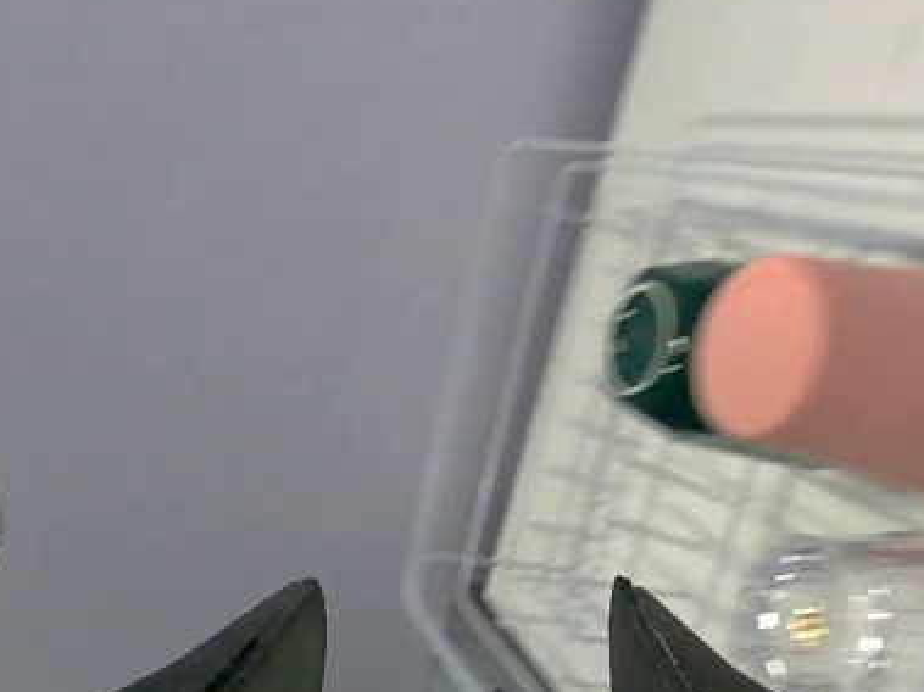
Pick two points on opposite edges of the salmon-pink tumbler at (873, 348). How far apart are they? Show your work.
True span ≈ 6.4 cm
Opposite edges: (843, 466), (895, 268)
Apparent span = sqrt((895 - 843)^2 + (466 - 268)^2) = 205 px
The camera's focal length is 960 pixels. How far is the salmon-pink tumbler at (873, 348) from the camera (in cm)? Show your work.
Depth = focal length * true span / apparent span = 960 * 6.4 / 205 = 30.0 cm
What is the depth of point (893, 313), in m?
0.288
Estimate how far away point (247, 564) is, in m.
0.764
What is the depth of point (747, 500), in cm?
52.3
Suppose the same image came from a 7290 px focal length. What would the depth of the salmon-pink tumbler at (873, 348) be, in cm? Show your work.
Depth = focal length * true span / apparent span = 7290 * 6.4 / 205 = 227.6 cm
